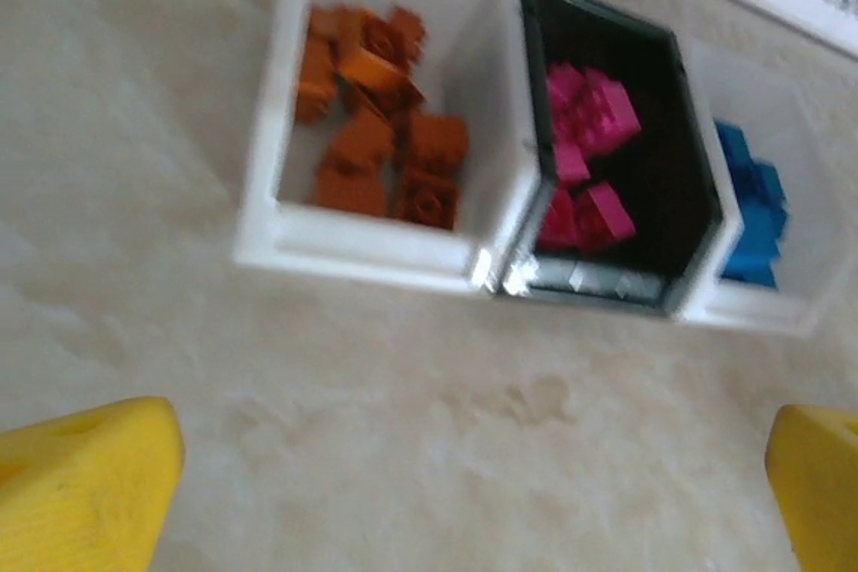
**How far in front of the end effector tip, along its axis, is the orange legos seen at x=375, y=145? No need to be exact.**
Around 8in to go.

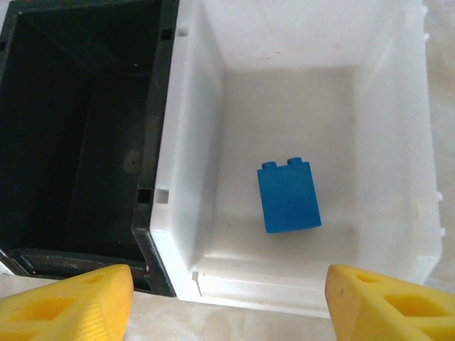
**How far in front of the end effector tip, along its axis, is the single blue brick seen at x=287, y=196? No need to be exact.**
Around 3in to go.

